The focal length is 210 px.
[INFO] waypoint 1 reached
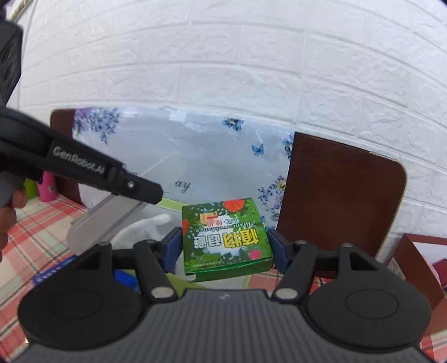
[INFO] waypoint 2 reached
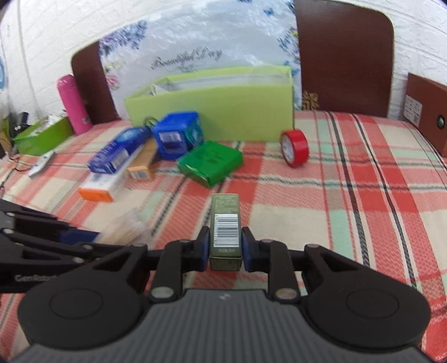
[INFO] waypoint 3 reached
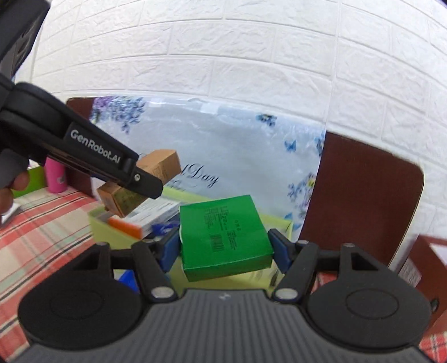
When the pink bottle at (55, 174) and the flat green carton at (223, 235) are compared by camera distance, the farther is the pink bottle.
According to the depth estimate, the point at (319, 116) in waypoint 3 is 30 centimetres from the camera.
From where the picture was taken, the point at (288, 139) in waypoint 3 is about 31 centimetres away.
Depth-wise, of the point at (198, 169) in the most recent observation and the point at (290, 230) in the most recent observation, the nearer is the point at (290, 230) in the most recent observation.
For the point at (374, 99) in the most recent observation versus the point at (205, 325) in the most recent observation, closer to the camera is the point at (205, 325) in the most recent observation.
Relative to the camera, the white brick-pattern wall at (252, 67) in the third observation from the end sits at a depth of 30 centimetres.
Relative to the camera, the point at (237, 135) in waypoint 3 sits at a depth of 33 centimetres.
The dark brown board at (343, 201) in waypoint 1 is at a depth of 30 centimetres.
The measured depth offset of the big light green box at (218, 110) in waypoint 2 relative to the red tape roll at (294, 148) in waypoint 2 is 6 centimetres.
